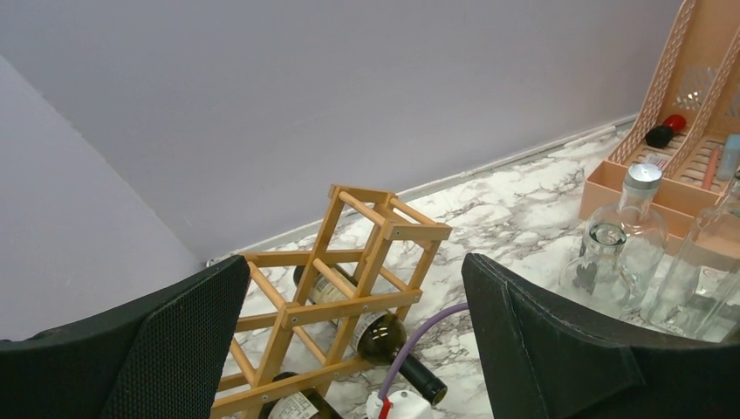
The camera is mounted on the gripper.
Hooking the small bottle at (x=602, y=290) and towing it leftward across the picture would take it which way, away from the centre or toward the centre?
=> Toward the centre
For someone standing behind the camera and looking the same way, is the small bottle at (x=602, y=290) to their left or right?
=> Right
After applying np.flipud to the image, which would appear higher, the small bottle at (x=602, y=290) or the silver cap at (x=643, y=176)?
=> The small bottle
